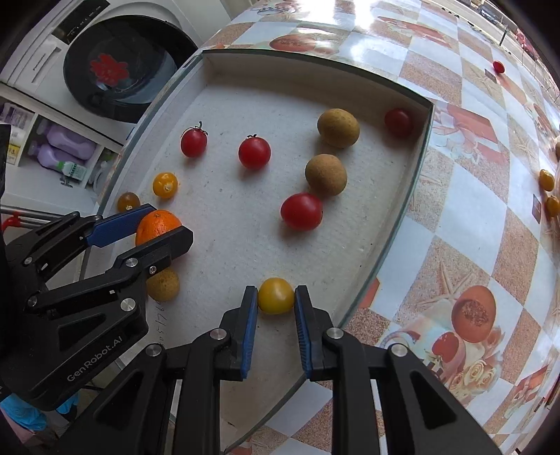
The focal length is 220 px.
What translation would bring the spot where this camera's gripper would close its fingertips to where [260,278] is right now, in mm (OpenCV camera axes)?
(-10, -11, 7)

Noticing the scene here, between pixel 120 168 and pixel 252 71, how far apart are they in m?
0.148

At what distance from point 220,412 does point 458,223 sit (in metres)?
0.235

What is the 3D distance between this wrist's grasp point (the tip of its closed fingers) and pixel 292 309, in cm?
1.2

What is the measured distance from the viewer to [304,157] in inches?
5.43

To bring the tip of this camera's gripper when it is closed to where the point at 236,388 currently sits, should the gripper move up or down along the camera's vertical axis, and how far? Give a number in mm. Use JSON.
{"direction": "down", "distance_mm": 76}

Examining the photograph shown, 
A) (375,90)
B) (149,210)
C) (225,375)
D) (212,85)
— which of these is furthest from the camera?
(212,85)

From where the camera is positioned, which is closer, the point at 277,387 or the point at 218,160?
the point at 277,387

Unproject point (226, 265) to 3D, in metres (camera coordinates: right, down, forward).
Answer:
(-0.032, 0.018, 0.142)

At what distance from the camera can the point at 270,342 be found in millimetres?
130

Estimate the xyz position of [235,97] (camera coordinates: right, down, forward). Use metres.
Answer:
(-0.035, -0.126, 0.160)

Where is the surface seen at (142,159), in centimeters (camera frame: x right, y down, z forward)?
(-12.5, -7.5, 16.7)

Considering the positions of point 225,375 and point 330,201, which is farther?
point 330,201

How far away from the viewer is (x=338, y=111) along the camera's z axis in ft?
0.369

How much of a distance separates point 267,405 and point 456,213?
0.194 m

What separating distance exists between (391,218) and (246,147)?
0.324 ft

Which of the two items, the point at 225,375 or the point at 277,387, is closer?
the point at 225,375

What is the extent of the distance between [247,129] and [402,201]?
0.404ft

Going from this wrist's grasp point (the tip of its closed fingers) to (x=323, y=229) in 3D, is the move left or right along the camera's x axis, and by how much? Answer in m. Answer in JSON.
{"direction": "right", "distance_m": 0.029}

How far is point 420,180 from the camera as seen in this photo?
0.120m

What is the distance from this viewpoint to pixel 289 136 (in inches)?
5.60

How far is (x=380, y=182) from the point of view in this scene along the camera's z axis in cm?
12.5

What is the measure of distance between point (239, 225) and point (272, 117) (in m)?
0.087

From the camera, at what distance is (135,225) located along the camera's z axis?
13.4 cm

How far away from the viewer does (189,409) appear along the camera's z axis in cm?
4.0

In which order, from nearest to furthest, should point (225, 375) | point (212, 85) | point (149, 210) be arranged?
1. point (225, 375)
2. point (149, 210)
3. point (212, 85)

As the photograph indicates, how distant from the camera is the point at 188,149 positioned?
146mm
